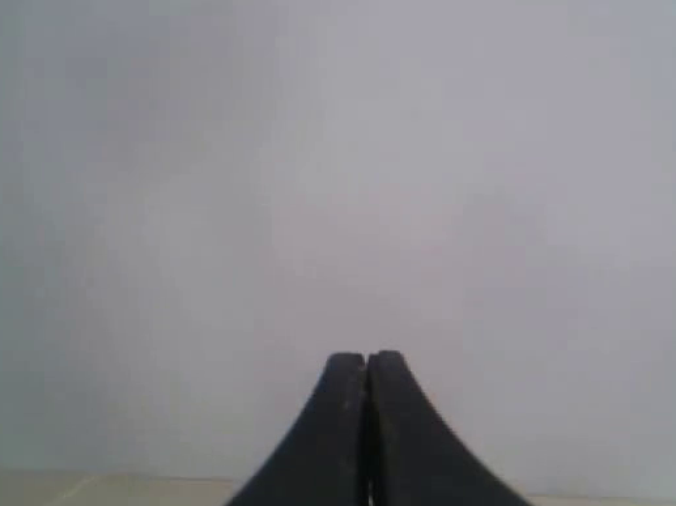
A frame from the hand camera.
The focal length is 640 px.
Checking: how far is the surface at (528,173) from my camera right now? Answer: 56 cm
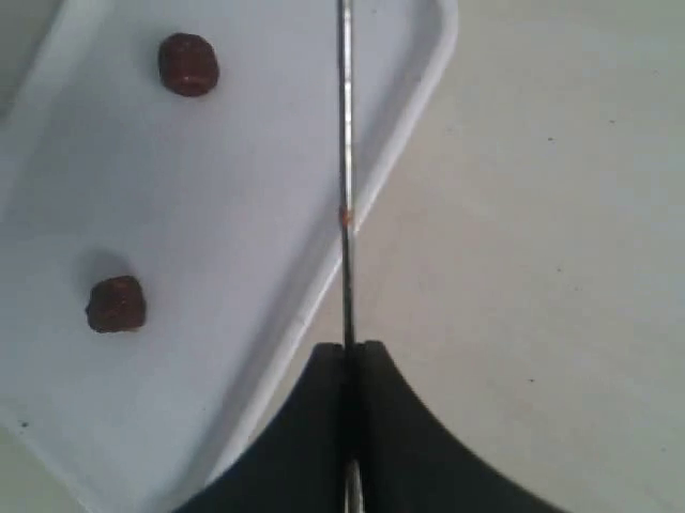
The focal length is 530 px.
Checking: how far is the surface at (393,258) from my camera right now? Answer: 20 cm
